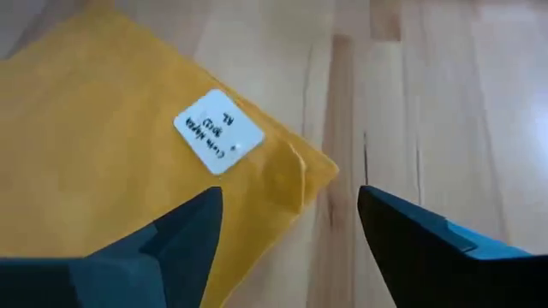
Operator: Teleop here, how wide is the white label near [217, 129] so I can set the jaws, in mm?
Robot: 39 mm
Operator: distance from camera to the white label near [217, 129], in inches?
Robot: 6.9 in
